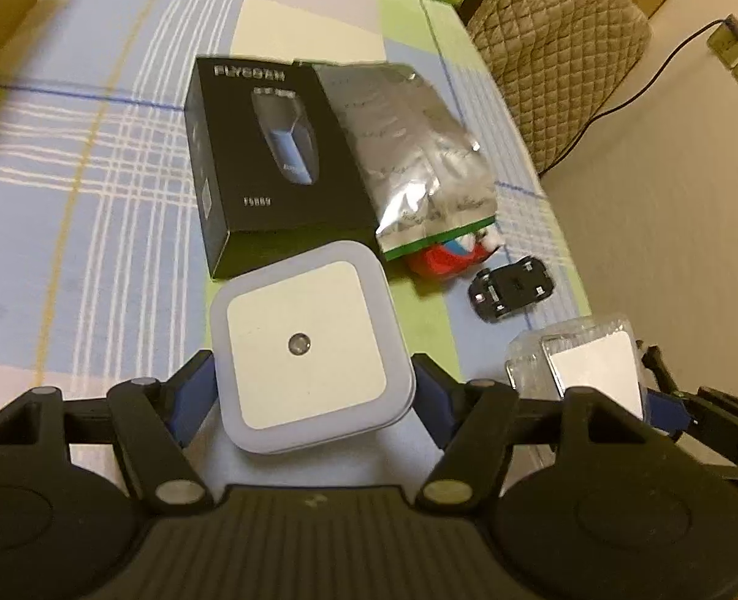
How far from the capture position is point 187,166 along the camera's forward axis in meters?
0.241

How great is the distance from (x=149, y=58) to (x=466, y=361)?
292mm

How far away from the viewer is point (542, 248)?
37.4 centimetres

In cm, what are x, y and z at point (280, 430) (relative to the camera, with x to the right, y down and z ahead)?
(-2.6, 4.0, 13.2)

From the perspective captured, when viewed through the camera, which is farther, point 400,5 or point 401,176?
point 400,5

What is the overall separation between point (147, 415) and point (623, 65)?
98.6 centimetres

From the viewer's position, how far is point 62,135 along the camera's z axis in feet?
0.673

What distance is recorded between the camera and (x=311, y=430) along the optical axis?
13.0 centimetres

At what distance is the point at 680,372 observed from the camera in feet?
2.276

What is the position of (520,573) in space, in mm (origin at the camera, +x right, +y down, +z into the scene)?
(20, 36, 50)

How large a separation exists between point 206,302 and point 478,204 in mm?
160

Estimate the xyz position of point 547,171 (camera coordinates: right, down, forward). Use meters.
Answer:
(0.424, -0.287, 0.984)

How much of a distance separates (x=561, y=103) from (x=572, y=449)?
35.65 inches

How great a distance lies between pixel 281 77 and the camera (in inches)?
9.60

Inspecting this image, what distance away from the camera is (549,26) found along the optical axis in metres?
0.635

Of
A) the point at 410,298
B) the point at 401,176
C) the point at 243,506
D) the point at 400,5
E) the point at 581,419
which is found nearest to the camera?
the point at 243,506

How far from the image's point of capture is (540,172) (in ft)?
3.160

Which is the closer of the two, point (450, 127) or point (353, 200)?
point (353, 200)

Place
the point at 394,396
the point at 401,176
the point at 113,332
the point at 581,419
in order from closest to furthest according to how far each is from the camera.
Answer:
the point at 581,419
the point at 394,396
the point at 113,332
the point at 401,176

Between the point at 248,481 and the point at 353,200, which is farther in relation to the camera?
the point at 353,200

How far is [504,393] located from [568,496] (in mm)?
41

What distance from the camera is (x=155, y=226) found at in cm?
21.5

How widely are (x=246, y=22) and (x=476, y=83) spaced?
26.0 cm
